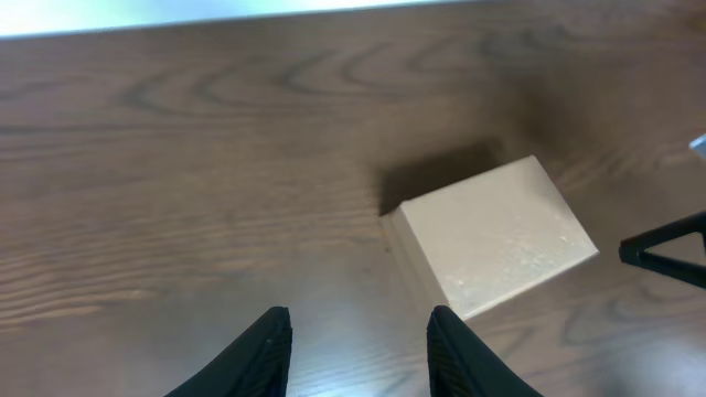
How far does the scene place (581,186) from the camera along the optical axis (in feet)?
1.905

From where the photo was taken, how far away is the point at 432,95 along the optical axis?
1.833ft

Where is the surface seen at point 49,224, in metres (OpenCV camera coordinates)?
(-0.367, 0.030, 0.423)

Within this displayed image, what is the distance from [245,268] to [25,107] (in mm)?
339

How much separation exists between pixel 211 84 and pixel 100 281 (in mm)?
286

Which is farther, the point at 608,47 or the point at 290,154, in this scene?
the point at 608,47

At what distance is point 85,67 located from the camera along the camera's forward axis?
0.465 m

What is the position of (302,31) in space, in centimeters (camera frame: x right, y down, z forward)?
(-7.9, -25.2, 53.6)

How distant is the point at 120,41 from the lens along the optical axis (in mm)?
480

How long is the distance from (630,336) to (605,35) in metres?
0.527

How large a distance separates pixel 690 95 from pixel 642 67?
0.109 m

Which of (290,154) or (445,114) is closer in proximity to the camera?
(290,154)

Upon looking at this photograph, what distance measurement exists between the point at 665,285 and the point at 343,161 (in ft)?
1.848

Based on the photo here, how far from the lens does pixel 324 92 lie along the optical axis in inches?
20.62

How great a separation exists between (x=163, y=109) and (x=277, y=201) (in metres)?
0.194

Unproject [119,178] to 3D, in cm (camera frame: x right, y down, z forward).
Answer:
(-29.8, -2.7, 44.8)

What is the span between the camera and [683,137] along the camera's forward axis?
64.5 cm

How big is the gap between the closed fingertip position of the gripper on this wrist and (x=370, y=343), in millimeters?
405

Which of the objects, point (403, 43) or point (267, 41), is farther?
point (403, 43)

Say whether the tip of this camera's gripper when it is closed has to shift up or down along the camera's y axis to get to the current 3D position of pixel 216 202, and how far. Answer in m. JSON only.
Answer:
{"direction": "up", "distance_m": 0.030}

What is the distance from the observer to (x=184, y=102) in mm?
482

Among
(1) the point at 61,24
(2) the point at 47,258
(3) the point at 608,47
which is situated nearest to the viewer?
(2) the point at 47,258

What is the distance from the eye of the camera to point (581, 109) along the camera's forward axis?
0.611m

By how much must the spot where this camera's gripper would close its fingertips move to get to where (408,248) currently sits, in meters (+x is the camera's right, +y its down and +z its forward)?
(0.064, 0.025, 0.334)

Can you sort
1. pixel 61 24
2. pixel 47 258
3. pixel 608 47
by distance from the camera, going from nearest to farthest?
1. pixel 47 258
2. pixel 61 24
3. pixel 608 47

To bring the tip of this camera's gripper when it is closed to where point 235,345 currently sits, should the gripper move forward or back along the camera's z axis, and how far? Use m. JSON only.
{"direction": "back", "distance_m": 0.025}

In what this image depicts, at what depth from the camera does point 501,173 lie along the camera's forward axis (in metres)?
0.441
